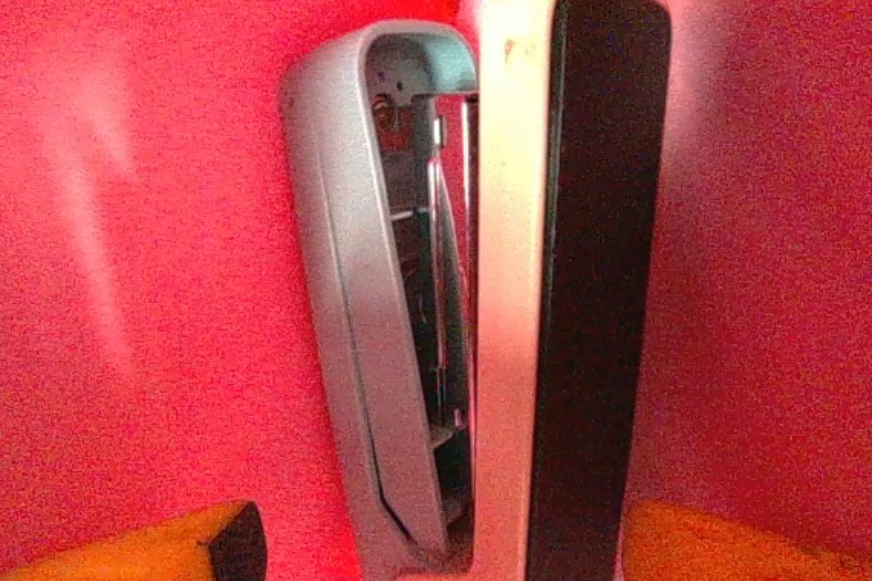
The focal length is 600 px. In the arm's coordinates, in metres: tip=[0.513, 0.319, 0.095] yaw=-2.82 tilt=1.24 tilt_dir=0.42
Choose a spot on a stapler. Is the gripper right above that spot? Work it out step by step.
Stapler: pixel (505, 408)
Where the gripper would land: (484, 514)
Gap right in the picture ≈ -0.002 m
Gap up in the picture ≈ 0.020 m
Picture right, in the arm's axes = (cos(yaw), sin(yaw)) = (cos(-2.82), sin(-2.82)) = (-0.949, -0.316)
Picture up, in the arm's axes = (-sin(yaw), cos(yaw)) = (0.316, -0.949)
Move = gap right * picture right + gap up * picture up = -0.002 * (-0.949, -0.316) + 0.020 * (0.316, -0.949) = (0.008, -0.018) m
New position = tip + move = (0.513, 0.319) + (0.008, -0.018) = (0.521, 0.301) m
Length of the move = sqrt(0.008^2 + (-0.018)^2) = 0.01970 m
Lined up (within 0.02 m)? 0.01970 < 0.02, so yes
